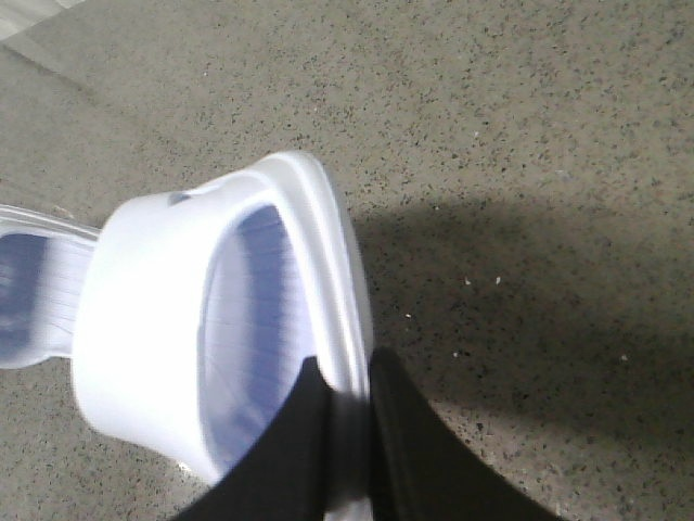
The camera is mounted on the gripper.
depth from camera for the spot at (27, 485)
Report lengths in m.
0.424

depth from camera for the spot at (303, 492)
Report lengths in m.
0.066

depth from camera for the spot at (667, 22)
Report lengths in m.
0.262

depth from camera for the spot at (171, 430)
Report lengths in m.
0.132

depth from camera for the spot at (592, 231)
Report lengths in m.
0.249

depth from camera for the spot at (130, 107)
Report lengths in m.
0.530

